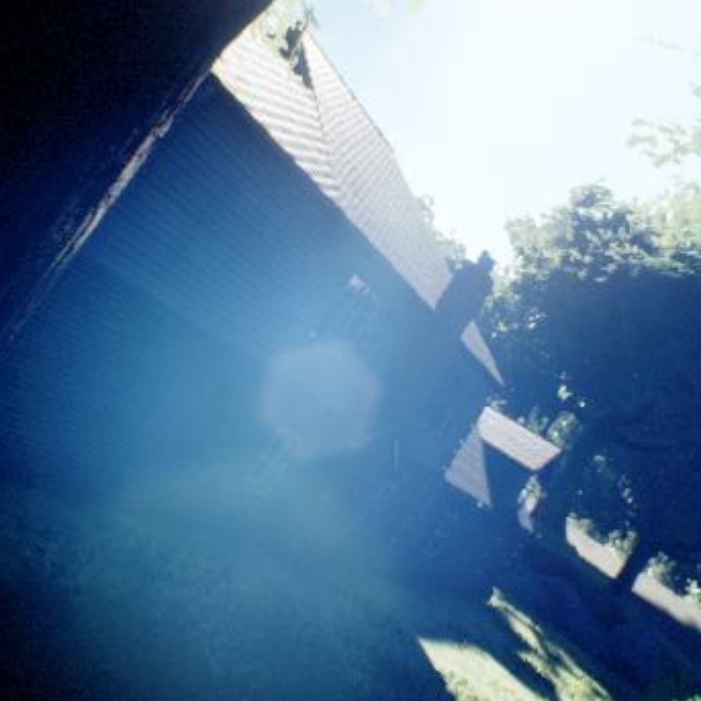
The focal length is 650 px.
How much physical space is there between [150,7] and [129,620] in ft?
31.8

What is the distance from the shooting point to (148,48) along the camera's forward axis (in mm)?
1277

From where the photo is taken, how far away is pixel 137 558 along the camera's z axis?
35.6 feet

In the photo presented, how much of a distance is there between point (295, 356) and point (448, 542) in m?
12.6

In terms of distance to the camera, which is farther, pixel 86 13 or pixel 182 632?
pixel 182 632

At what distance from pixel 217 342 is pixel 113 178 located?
1145cm

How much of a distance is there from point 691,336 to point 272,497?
3774 cm

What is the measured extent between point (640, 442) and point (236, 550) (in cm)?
4834

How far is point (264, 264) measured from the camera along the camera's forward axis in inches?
498

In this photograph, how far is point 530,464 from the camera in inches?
1033

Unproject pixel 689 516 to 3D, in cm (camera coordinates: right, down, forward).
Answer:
(3130, 1490, 6141)

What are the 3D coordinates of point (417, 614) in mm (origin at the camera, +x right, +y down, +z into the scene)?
(1936, 7292, 19366)

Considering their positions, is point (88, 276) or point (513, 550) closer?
point (88, 276)

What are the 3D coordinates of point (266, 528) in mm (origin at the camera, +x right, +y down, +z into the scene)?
(-1972, 4140, 16287)

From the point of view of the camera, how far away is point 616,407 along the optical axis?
5893 centimetres

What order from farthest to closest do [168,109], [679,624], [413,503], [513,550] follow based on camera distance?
[679,624] > [513,550] > [413,503] > [168,109]

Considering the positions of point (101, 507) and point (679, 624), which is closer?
point (101, 507)

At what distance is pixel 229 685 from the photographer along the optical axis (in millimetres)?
9699

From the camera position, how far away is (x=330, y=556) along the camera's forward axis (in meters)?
17.7

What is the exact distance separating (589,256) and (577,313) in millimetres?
6018

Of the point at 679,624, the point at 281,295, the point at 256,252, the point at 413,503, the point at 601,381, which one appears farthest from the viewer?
the point at 679,624

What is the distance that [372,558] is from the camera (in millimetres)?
20624

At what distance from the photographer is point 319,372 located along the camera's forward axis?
15.2m
